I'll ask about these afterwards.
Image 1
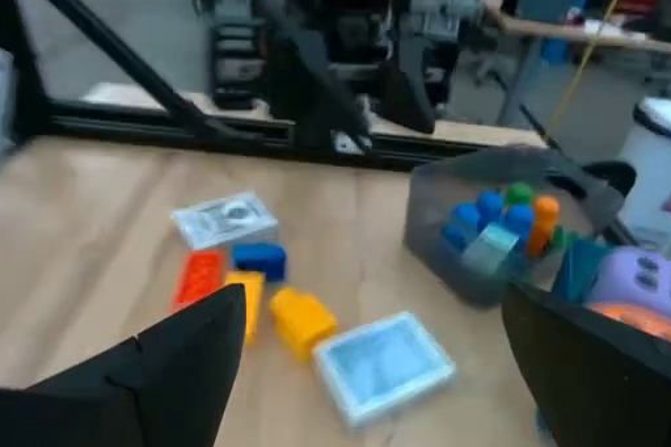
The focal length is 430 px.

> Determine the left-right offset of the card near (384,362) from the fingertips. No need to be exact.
right: 1 inch
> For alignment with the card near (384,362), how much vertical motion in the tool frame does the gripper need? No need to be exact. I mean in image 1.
down: 6 inches
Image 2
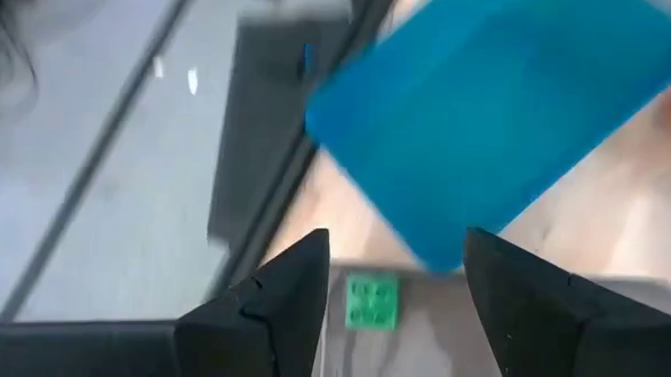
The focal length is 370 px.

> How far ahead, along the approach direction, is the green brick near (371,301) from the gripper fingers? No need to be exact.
4 inches
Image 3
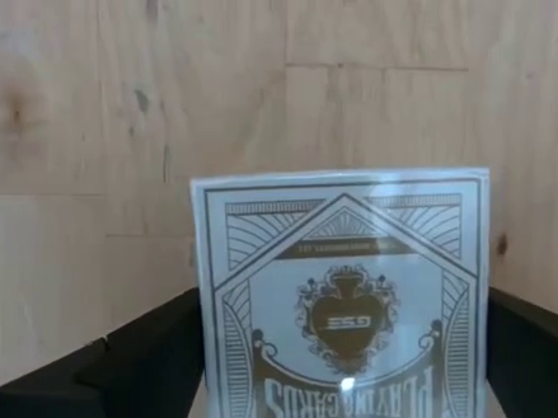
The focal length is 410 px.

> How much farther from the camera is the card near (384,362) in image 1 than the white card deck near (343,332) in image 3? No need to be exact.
9 inches
